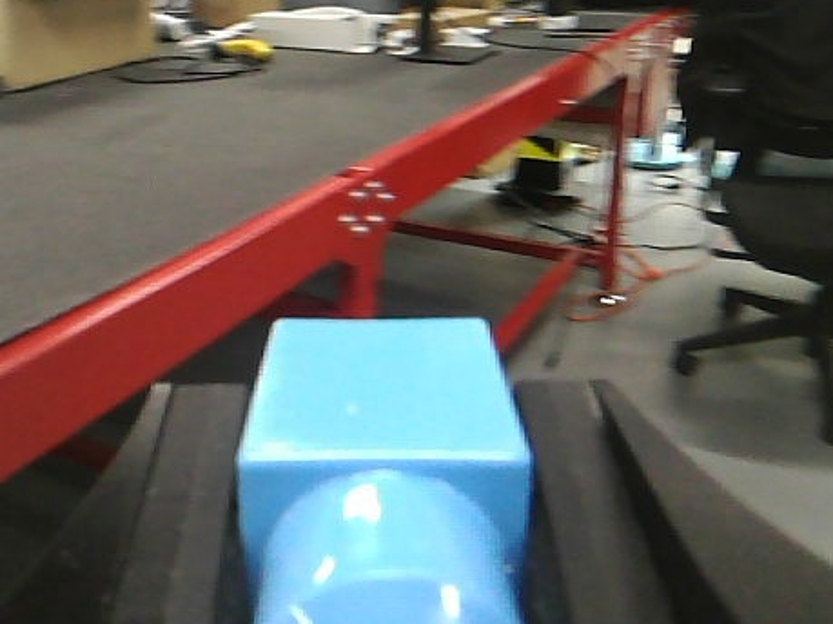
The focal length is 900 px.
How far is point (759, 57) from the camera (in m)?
2.334
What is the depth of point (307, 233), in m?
1.033
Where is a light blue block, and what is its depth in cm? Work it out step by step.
Location: (382, 479)
Edges: (238, 495), (531, 492)
Size in the image = √((531 − 238)² + (495 − 492)²) = 293 px
Actual size ≈ 3.0 cm
Distance from the camera = focal length × actual size ÷ size in the image = 900 × 3.0 ÷ 293 = 9.2 cm
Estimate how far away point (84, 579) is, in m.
0.081
